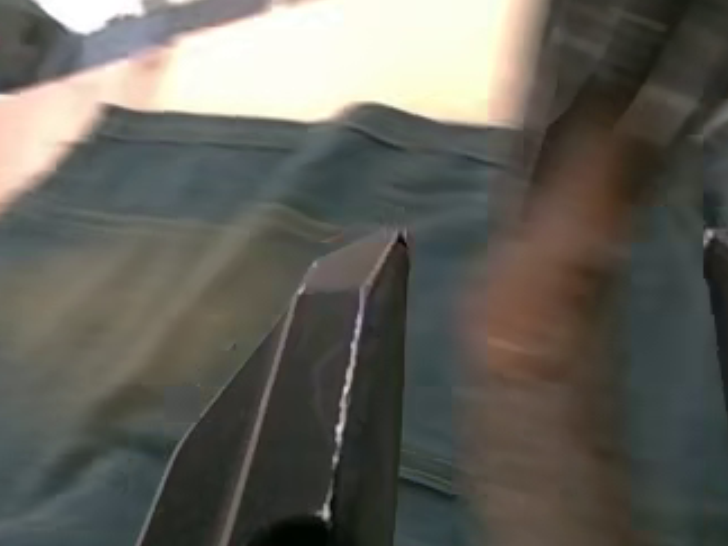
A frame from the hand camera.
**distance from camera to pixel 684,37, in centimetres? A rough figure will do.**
About 10 cm

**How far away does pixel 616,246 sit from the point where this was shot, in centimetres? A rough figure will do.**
About 11 cm

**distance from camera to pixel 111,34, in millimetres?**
About 1039 mm

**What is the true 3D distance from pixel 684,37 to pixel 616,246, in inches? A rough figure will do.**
About 1 in

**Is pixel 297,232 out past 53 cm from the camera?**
Nope

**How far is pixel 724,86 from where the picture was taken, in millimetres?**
About 103 mm

